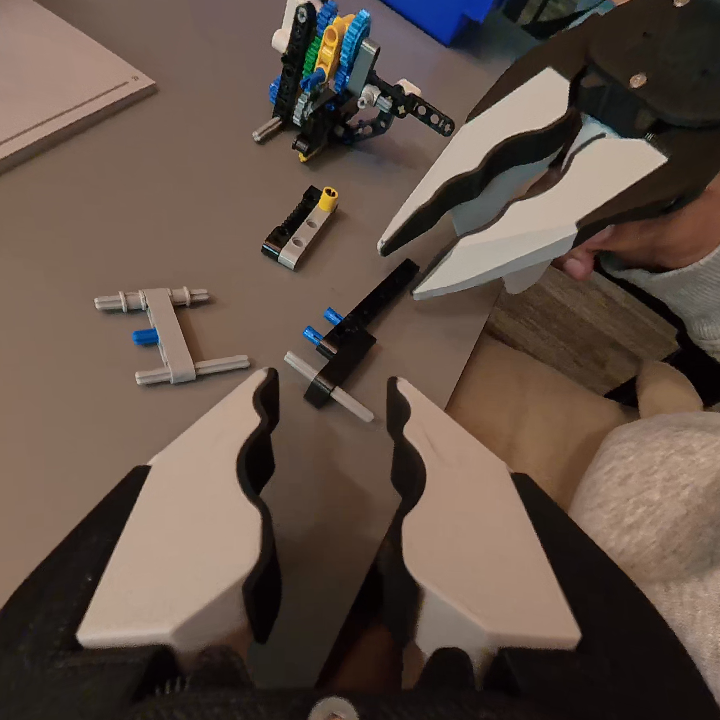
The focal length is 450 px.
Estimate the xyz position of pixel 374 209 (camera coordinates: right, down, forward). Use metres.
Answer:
(0.006, -0.078, 0.259)

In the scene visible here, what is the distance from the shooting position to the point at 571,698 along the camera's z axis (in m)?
0.052

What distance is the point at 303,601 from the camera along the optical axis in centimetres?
12.8

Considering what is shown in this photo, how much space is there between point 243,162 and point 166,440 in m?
0.156

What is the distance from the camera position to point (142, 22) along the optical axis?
27.1 centimetres

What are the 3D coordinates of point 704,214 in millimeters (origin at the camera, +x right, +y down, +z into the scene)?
(175, -70, 251)

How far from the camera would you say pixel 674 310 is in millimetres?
321

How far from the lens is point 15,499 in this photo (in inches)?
4.52

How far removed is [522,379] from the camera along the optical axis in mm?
242

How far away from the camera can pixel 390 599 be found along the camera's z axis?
0.450ft

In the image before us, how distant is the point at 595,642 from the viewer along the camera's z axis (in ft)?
0.194

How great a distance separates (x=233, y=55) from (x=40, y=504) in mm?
278

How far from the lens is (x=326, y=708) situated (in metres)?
0.046

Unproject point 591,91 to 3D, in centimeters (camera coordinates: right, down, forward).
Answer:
(9.4, -10.7, 20.7)
